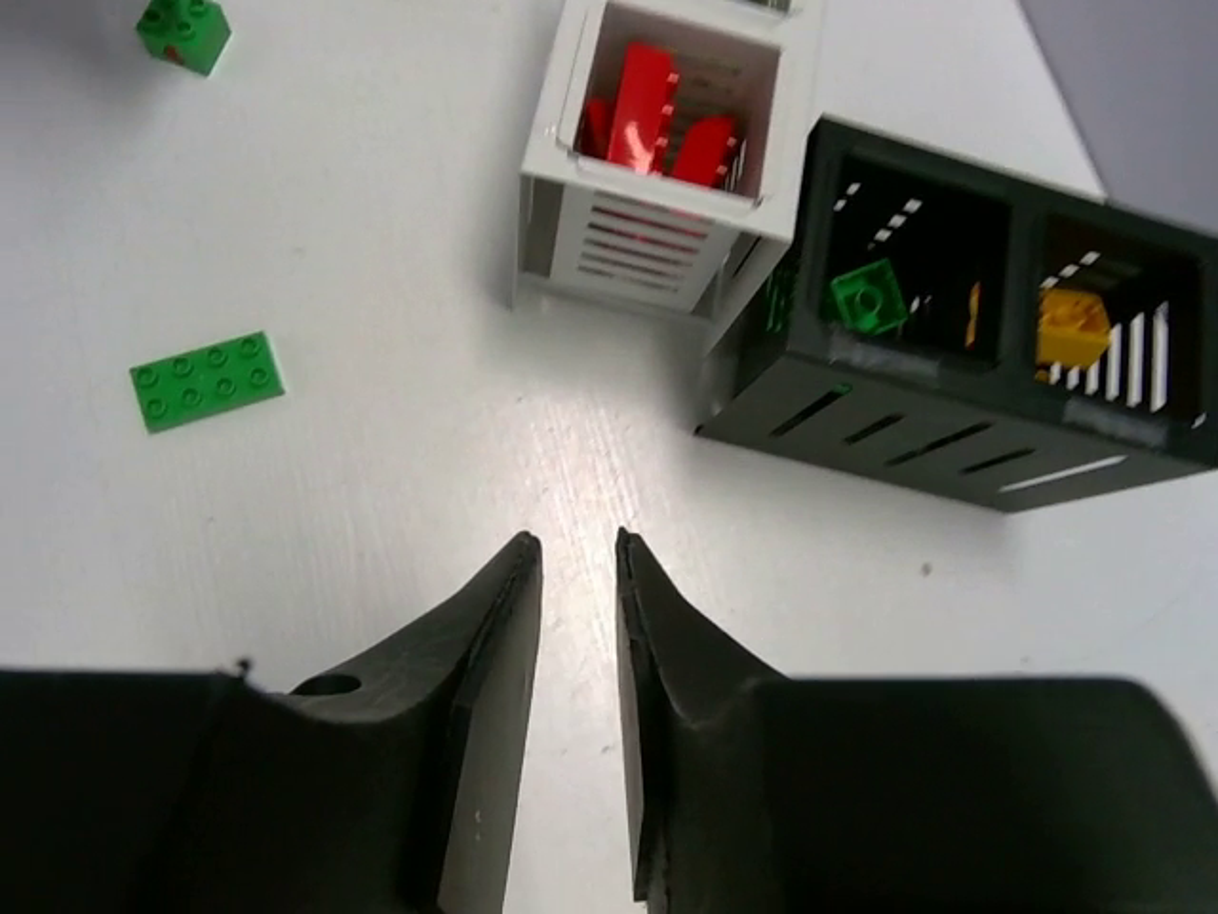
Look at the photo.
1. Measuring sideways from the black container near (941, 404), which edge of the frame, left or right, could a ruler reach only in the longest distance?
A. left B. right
A.
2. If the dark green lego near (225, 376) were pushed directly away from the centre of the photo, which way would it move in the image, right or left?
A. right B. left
B.
